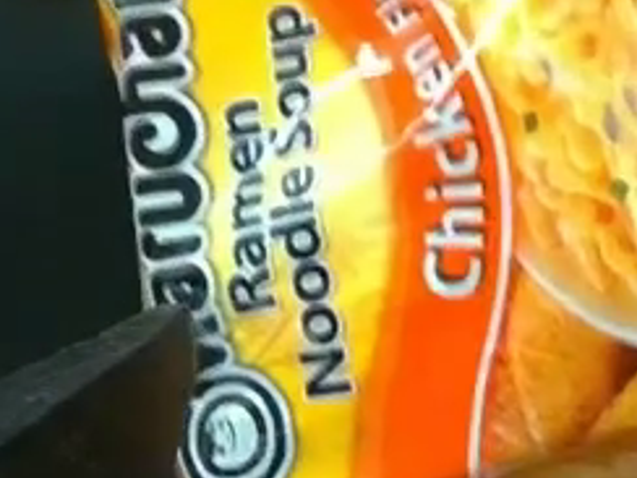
> Which is nearer to the camera, would you say: point (14, 252) or the orange chicken packet @ (434, 144)?
Pretty sure it's the orange chicken packet @ (434, 144).
> What distance separates point (317, 58) from the camera?
The camera is 0.147 meters from point (317, 58).
> Using depth, how far is point (233, 453) from the orange chicken packet @ (434, 144)?
I'd say 0.062 meters.
> Camera-to-point (437, 137) range?
0.141 meters from the camera.
> For this image, determine the depth of point (283, 74).
Point (283, 74) sits about 0.149 meters away.
> So how far away from us is point (233, 453) in this picture?
Point (233, 453) sits about 0.148 meters away.
